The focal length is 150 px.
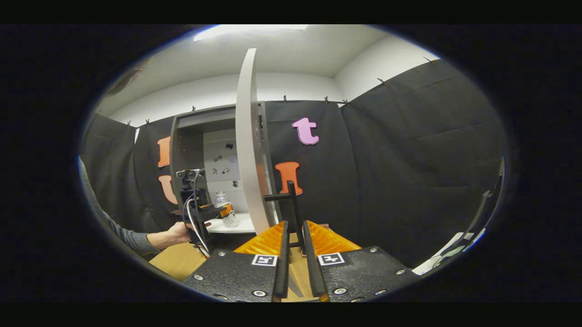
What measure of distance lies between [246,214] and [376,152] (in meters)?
1.114

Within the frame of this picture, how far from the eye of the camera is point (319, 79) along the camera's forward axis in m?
2.011

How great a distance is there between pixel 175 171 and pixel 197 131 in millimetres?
383

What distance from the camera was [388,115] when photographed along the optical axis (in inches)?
35.90

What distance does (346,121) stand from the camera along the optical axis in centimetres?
131.1

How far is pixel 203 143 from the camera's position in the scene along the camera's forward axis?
2.635 ft

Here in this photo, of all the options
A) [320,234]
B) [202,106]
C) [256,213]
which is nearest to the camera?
[320,234]

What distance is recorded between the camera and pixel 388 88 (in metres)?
0.841

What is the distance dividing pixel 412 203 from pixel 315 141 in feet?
3.264

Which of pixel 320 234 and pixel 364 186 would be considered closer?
pixel 320 234

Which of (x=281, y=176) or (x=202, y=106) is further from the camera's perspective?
(x=202, y=106)

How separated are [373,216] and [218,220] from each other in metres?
1.224

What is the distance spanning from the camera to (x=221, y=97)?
5.028ft

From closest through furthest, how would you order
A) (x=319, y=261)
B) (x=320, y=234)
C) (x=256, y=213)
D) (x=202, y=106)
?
(x=319, y=261), (x=320, y=234), (x=256, y=213), (x=202, y=106)

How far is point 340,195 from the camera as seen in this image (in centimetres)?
118.6

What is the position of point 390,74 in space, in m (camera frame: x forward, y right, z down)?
(1.038, 1.137, -1.207)

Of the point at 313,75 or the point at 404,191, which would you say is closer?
the point at 404,191

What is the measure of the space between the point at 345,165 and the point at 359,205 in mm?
445

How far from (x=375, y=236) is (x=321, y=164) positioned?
94.3 centimetres

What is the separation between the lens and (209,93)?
1496 mm

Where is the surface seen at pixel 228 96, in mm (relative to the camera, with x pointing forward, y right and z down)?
(1555, -833, -1046)

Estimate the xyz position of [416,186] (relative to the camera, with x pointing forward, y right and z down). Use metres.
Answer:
(0.763, 0.906, 0.159)

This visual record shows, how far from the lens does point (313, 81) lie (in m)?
1.972
